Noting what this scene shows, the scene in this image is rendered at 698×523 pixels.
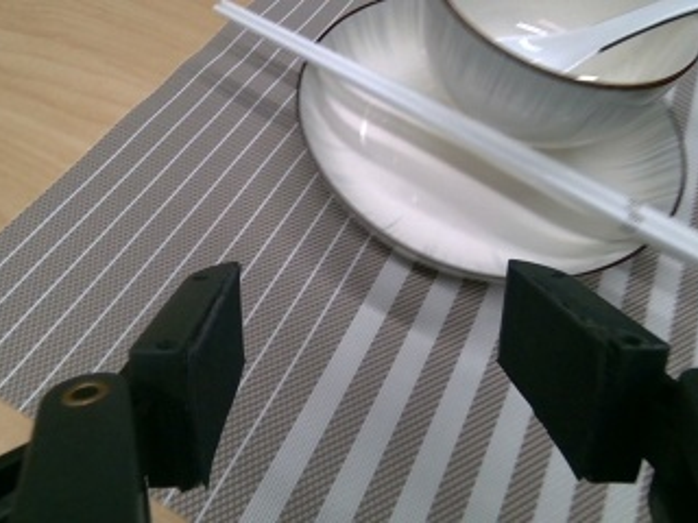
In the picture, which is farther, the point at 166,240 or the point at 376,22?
the point at 376,22

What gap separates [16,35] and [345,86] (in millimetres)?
189

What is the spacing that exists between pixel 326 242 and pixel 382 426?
0.082 m

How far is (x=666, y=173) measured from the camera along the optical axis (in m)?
0.221

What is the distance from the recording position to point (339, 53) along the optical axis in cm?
24.4

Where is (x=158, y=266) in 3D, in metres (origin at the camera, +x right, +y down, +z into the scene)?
(-0.082, 0.002, 0.201)

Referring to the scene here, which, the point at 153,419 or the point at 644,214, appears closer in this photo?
the point at 153,419

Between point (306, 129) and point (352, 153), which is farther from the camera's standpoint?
point (352, 153)

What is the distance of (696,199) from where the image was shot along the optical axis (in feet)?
0.829

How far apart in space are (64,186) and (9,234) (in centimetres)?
3.1

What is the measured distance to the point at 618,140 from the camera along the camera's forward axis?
245 millimetres

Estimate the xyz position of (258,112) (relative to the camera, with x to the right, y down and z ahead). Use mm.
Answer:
(-48, -79, 249)

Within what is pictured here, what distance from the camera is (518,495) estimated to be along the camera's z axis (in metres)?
0.174

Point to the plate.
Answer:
[395, 186]

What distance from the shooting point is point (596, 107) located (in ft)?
0.597

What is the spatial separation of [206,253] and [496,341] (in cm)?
13.1

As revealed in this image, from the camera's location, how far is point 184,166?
0.745ft

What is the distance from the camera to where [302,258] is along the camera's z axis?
210 mm
